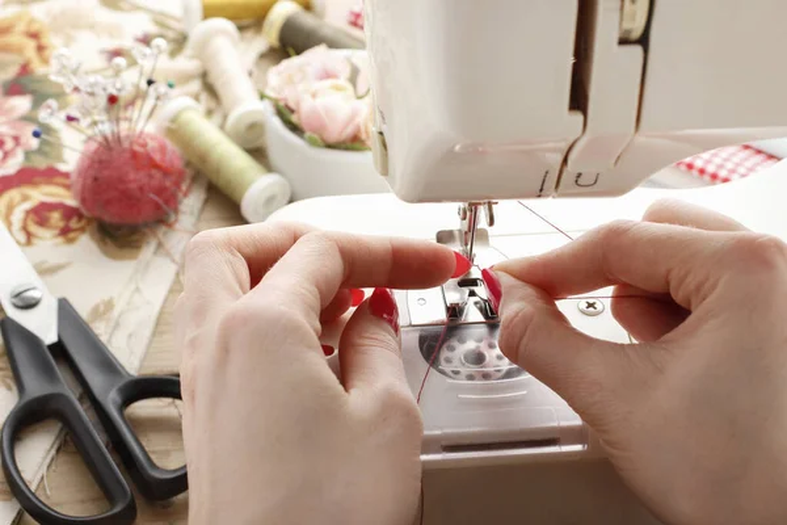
### From the image, estimate how long the cream thread spool at [223, 160] really is.
A: 34 mm B: 67 mm C: 18 mm
B

### I'd like to know the distance between the presser foot at [467, 285] and the white ceramic bowl at [319, 164].
A: 135 mm B: 66 mm
A

